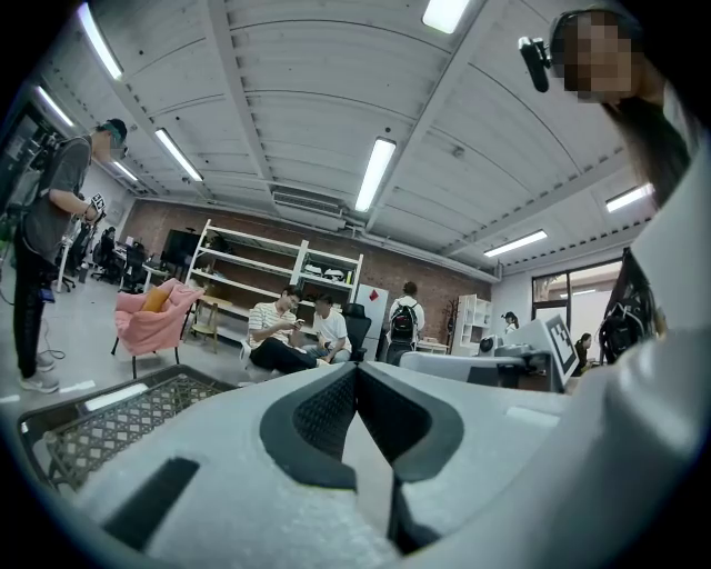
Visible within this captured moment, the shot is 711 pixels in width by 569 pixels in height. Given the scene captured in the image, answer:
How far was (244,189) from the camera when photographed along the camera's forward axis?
2953mm

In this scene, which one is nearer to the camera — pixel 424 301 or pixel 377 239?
pixel 377 239

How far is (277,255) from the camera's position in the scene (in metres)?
3.289

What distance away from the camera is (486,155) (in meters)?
1.334

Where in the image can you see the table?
[112,420]

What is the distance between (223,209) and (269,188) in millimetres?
1646

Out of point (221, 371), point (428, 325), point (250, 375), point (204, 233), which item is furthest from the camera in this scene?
point (428, 325)

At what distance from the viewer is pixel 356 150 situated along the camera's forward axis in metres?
1.800

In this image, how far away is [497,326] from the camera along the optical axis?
3.724 metres

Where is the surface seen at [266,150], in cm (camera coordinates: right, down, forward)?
(-130.6, -189.9, 191.4)

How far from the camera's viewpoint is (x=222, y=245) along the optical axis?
2.667 meters

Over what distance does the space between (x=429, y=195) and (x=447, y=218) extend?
2.286 ft

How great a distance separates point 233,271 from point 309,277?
5.867ft

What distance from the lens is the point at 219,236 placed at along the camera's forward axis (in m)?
2.686

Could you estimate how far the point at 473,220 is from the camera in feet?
8.286

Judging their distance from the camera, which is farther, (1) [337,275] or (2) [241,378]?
(1) [337,275]

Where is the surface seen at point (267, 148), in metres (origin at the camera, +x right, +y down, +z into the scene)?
(-1.268, -1.900, 1.873)

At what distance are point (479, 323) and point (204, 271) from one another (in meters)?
6.090
